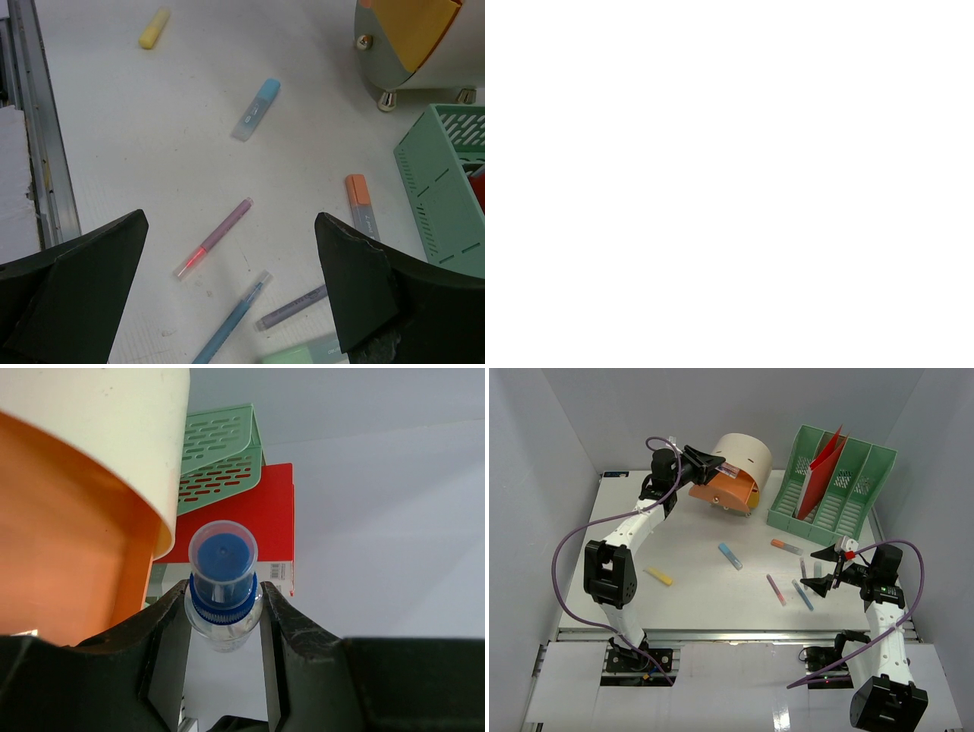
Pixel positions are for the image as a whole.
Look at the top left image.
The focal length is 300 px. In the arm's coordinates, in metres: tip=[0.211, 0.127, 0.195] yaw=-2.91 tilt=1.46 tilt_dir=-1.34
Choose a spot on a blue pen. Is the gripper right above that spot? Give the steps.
Blue pen: pixel (231, 318)
Spot straight below the gripper: (224, 299)
Offset right in the image ≈ 0.007 m
Offset up in the image ≈ -0.020 m
Image right, in the arm's axes = (cos(yaw), sin(yaw)) = (cos(-2.91), sin(-2.91)) = (-0.973, -0.230)
Image up, in the arm's axes = (-sin(yaw), cos(yaw)) = (0.230, -0.973)
Move = offset right × image right + offset up × image up = 0.007 × (-0.973, -0.230) + (-0.020) × (0.230, -0.973) = (-0.011, 0.018) m
Target = tip + move = (0.211, 0.127) + (-0.011, 0.018) = (0.200, 0.145) m
Length of the move = √((-0.011)² + 0.018²) = 0.021 m
Lined up (within 0.02 m)? 0.021 ≥ 0.02, so no
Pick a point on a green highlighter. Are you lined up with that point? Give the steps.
Green highlighter: pixel (311, 352)
Spot straight below the gripper: (224, 299)
Offset right in the image ≈ 0.079 m
Offset up in the image ≈ -0.047 m
Image right, in the arm's axes = (cos(yaw), sin(yaw)) = (cos(-2.91), sin(-2.91)) = (-0.973, -0.230)
Image up, in the arm's axes = (-sin(yaw), cos(yaw)) = (0.230, -0.973)
Move = offset right × image right + offset up × image up = 0.079 × (-0.973, -0.230) + (-0.047) × (0.230, -0.973) = (-0.088, 0.028) m
Target = tip + move = (0.211, 0.127) + (-0.088, 0.028) = (0.123, 0.155) m
Length of the move = √((-0.088)² + 0.028²) = 0.092 m
Lined up (within 0.02 m)? 0.092 ≥ 0.02, so no
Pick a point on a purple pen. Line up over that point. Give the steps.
Purple pen: pixel (291, 307)
Spot straight below the gripper: (224, 299)
Offset right in the image ≈ 0.066 m
Offset up in the image ≈ -0.007 m
Image right, in the arm's axes = (cos(yaw), sin(yaw)) = (cos(-2.91), sin(-2.91)) = (-0.973, -0.230)
Image up, in the arm's axes = (-sin(yaw), cos(yaw)) = (0.230, -0.973)
Move = offset right × image right + offset up × image up = 0.066 × (-0.973, -0.230) + (-0.007) × (0.230, -0.973) = (-0.066, -0.008) m
Target = tip + move = (0.211, 0.127) + (-0.066, -0.008) = (0.145, 0.119) m
Length of the move = √((-0.066)² + (-0.008)²) = 0.066 m
Lined up before the move (within 0.02 m)? 0.066 ≥ 0.02, so no
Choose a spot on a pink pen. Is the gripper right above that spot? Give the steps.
Pink pen: pixel (214, 237)
Spot straight below the gripper: (224, 299)
Offset right in the image ≈ -0.015 m
Offset up in the image ≈ 0.064 m
Image right, in the arm's axes = (cos(yaw), sin(yaw)) = (cos(-2.91), sin(-2.91)) = (-0.973, -0.230)
Image up, in the arm's axes = (-sin(yaw), cos(yaw)) = (0.230, -0.973)
Move = offset right × image right + offset up × image up = -0.015 × (-0.973, -0.230) + 0.064 × (0.230, -0.973) = (0.029, -0.059) m
Target = tip + move = (0.211, 0.127) + (0.029, -0.059) = (0.240, 0.068) m
Length of the move = √(0.029² + (-0.059)²) = 0.066 m
Lined up (within 0.02 m)? 0.066 ≥ 0.02, so no
